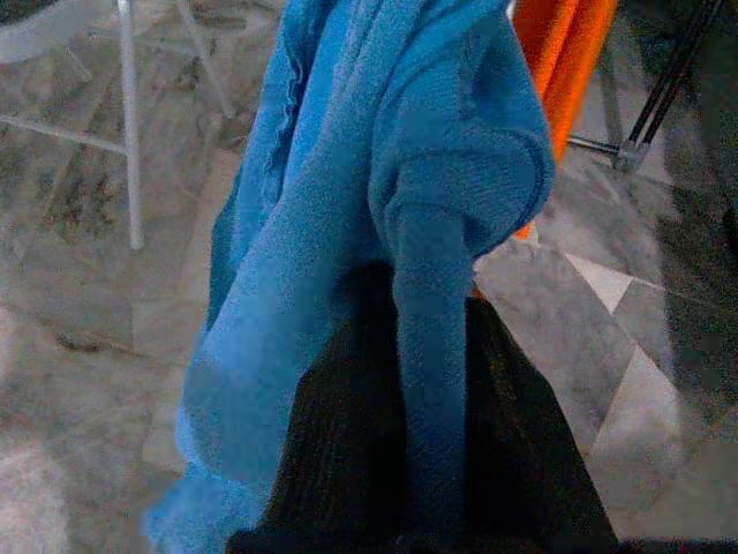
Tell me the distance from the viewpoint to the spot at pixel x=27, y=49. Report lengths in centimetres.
59.9
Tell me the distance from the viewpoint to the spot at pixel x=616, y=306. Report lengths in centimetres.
85.7
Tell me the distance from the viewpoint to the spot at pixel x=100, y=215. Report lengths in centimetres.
91.9
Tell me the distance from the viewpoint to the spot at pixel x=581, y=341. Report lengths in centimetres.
81.9
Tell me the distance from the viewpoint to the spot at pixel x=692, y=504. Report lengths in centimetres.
69.4
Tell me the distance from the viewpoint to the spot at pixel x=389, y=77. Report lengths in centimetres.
7.6
